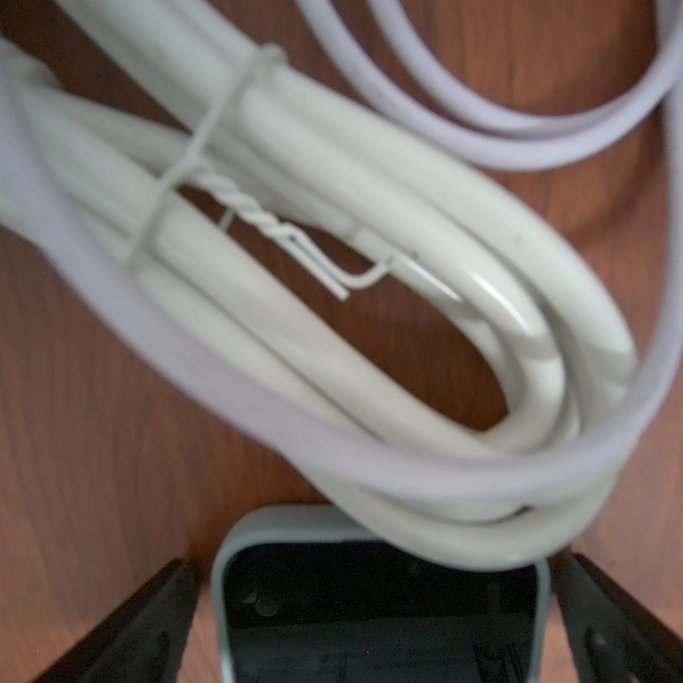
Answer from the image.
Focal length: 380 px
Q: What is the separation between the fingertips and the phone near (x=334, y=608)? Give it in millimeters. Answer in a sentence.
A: The phone is located 14 millimeters from the end effector's fingertips.
